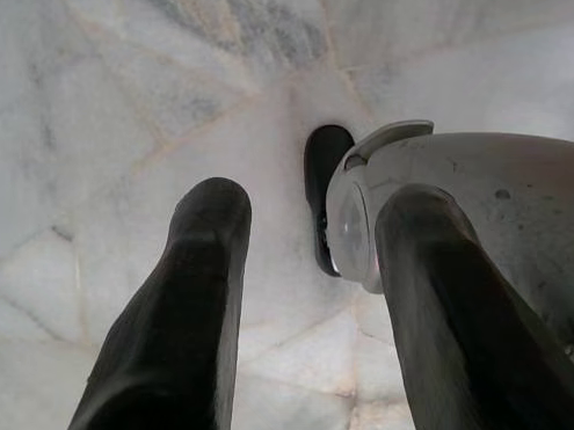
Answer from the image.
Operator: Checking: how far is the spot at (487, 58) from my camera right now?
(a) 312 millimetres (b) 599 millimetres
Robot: b
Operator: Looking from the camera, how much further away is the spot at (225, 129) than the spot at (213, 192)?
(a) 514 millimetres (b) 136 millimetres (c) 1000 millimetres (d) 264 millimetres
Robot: a
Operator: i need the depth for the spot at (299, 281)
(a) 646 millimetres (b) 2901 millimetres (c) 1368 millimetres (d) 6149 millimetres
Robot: a
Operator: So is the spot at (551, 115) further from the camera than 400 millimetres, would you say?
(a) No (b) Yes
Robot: b
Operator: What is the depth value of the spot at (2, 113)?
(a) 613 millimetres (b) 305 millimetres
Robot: a
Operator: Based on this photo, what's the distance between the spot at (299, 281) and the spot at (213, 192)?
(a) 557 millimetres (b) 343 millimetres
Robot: a
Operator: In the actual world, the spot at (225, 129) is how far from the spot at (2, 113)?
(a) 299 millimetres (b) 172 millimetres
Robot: a
